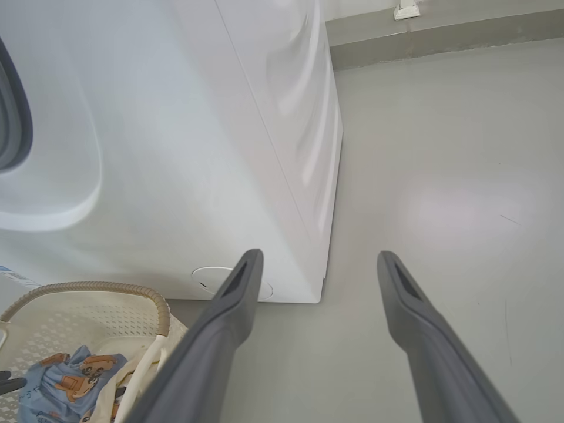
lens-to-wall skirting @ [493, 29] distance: 69 centimeters
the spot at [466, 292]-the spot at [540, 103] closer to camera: the spot at [466, 292]
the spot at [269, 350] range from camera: 40 centimeters
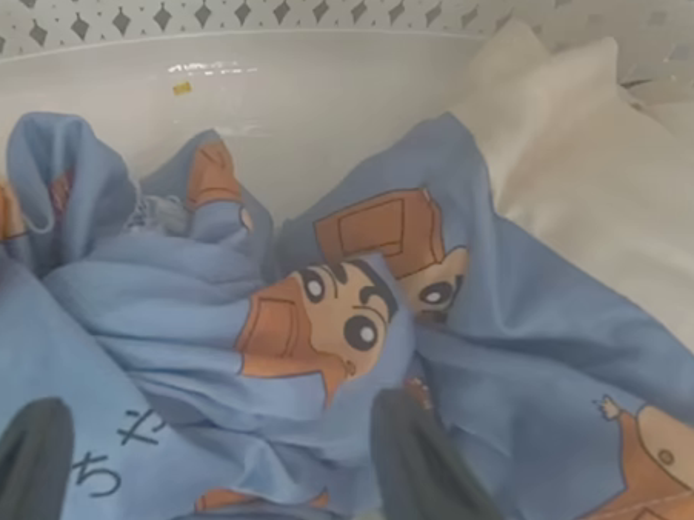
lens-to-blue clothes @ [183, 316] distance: 14 centimeters
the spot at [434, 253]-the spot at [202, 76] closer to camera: the spot at [434, 253]
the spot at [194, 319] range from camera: 15 centimeters
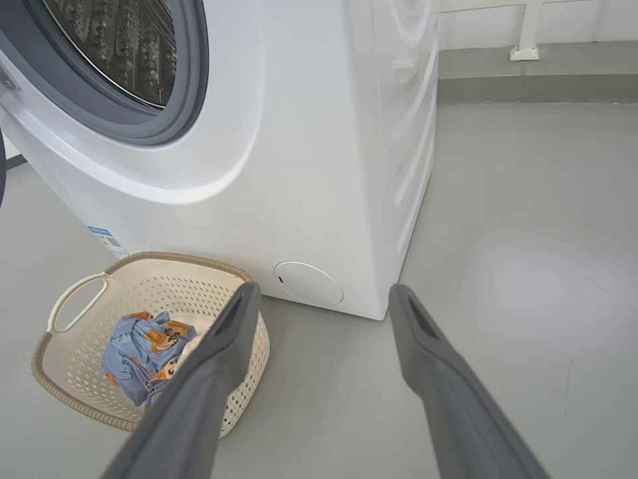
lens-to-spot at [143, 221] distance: 51 centimeters
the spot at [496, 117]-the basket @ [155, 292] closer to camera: the basket @ [155, 292]
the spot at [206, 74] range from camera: 30 centimeters
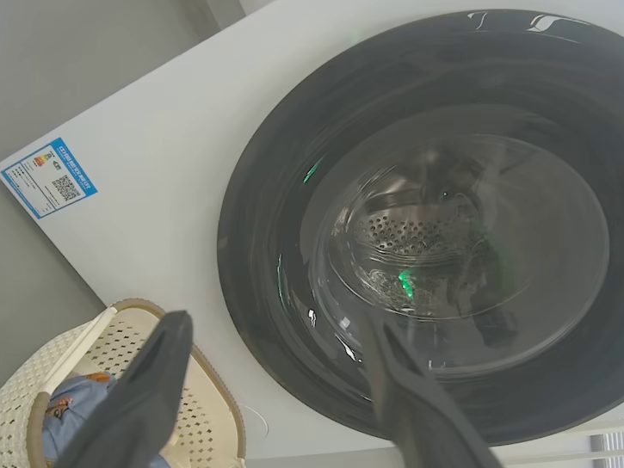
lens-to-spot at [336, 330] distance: 51 centimeters
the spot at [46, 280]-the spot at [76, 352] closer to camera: the spot at [76, 352]
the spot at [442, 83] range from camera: 34 centimeters
